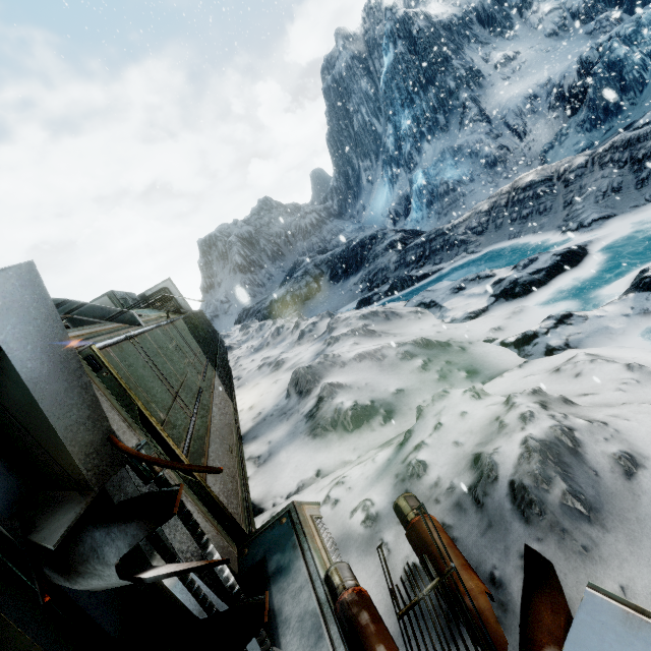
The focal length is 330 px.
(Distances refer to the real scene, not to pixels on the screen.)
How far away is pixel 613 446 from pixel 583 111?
2606 cm

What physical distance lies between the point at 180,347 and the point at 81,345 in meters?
3.15

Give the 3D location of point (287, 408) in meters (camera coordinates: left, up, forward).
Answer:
(0.81, -1.76, 6.90)

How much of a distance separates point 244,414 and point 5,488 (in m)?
6.76

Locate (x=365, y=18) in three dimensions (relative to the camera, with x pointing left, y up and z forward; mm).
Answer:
(-5277, 40279, 42750)

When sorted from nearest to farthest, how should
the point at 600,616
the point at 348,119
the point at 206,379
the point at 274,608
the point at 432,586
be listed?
the point at 600,616
the point at 432,586
the point at 274,608
the point at 206,379
the point at 348,119

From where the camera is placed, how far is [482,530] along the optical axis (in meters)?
2.55

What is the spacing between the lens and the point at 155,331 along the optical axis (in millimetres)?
5711

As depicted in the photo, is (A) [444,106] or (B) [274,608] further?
(A) [444,106]

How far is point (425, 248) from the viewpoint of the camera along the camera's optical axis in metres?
15.6

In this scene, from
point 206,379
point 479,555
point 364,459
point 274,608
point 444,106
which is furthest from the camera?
point 444,106

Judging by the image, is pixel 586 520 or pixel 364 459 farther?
pixel 364 459

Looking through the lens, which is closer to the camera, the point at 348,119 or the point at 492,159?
the point at 492,159

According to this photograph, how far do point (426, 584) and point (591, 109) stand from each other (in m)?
27.0

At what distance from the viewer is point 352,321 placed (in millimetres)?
10273

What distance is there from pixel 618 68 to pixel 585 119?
253cm

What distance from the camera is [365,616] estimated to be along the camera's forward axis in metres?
2.29

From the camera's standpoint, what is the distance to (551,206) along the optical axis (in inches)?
449

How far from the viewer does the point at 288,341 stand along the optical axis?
13.6m

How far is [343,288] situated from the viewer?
19.3 metres

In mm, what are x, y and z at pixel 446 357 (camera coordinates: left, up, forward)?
(-2314, -615, 6250)

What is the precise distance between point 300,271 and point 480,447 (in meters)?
22.9

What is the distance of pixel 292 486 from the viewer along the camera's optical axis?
4605 millimetres
